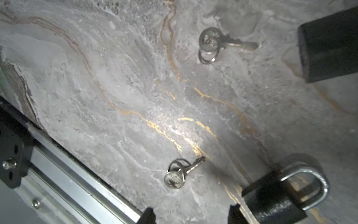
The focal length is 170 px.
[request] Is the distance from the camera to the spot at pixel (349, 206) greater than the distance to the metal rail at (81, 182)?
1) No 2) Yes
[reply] 1
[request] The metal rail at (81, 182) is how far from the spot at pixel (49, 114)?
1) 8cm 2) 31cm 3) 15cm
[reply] 1
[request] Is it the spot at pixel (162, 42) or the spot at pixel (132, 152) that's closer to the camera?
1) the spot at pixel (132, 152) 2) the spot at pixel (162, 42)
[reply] 2
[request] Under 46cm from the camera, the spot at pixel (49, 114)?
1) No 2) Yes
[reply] 2
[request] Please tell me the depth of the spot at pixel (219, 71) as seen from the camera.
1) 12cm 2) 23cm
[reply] 1
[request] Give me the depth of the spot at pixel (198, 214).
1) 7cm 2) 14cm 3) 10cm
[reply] 2
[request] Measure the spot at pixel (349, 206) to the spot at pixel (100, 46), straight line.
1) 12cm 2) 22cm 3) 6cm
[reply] 2
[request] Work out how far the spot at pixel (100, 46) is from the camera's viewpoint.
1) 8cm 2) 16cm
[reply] 2
